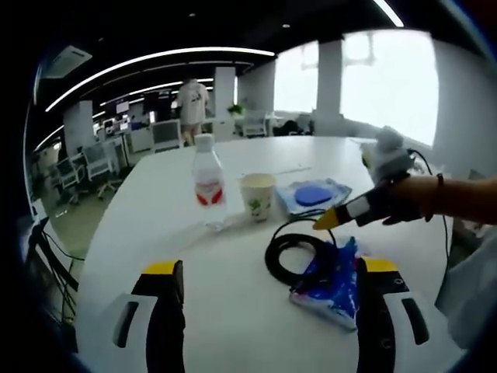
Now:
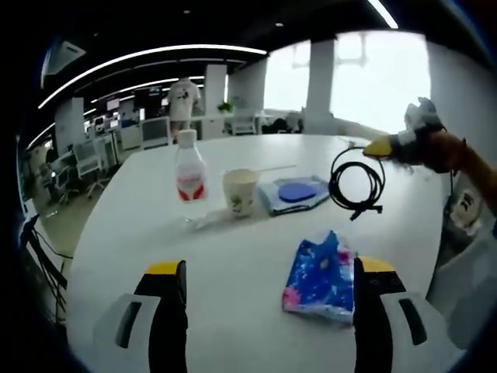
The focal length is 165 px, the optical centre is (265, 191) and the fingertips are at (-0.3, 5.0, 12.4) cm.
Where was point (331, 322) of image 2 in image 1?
[341, 324]
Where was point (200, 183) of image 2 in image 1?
[219, 187]
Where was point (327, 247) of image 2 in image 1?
[345, 252]
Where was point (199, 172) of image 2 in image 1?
[217, 176]
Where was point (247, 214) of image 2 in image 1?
[264, 217]
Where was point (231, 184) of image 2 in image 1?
[248, 188]
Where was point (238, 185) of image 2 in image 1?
[256, 189]
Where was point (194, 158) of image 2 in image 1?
[212, 163]
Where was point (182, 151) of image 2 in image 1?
[200, 156]
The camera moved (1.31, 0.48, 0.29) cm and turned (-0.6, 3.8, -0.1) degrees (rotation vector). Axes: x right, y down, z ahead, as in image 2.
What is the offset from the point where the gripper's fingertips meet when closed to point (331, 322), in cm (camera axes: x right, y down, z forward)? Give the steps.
Match in image 1: (341, 324)
Lens distortion: too large to triangulate
Depth by eye ≈ 14.7 cm
Right of the camera ≈ 8.5 cm
Down from the camera ≈ 16.6 cm
From the fingertips = (right, down, depth) − fingertips = (8.5, 16.6, 14.7) − (-0.3, 5.0, 12.4) = (8.8, 11.6, 2.3) cm
Between the fingers? no
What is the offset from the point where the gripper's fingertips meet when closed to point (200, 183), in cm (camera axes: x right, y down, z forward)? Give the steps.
Match in image 1: (219, 187)
Lens distortion: small
Corrected for the turn = (219, 187) rotated by (0.6, -3.8, 0.1) degrees = (207, 185)
Shift in x = 207 − 200 = 7 px, too small to triangulate
Depth by eye ≈ 25.6 cm
Right of the camera ≈ -10.6 cm
Down from the camera ≈ -1.4 cm
From the fingertips = (right, down, depth) − fingertips = (-10.6, -1.4, 25.6) − (-0.3, 5.0, 12.4) = (-10.3, -6.4, 13.2) cm
Between the fingers? no
